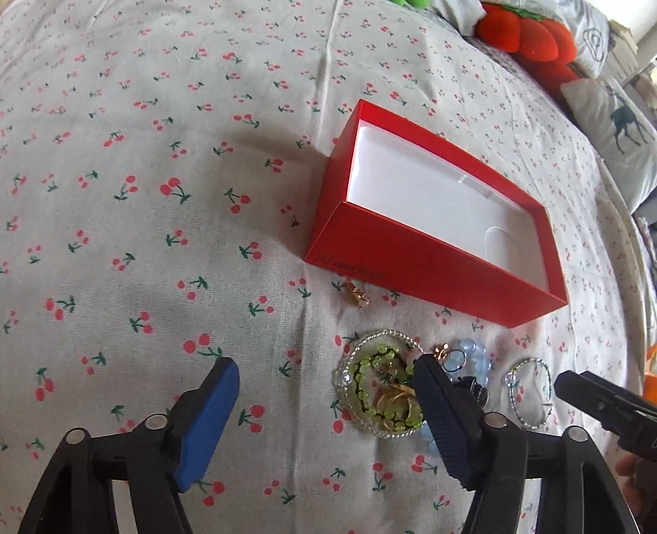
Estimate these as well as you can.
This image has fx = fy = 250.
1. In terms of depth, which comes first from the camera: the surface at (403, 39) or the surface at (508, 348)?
The surface at (508, 348) sits closer.
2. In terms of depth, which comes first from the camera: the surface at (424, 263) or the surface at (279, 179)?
The surface at (424, 263) sits closer.
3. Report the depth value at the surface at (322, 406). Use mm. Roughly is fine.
Maybe 145 millimetres.
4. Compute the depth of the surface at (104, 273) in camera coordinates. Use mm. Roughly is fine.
That's 123 millimetres.
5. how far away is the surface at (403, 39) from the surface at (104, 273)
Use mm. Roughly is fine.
Close to 411 millimetres.
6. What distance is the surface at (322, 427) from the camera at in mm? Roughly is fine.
Roughly 140 millimetres.
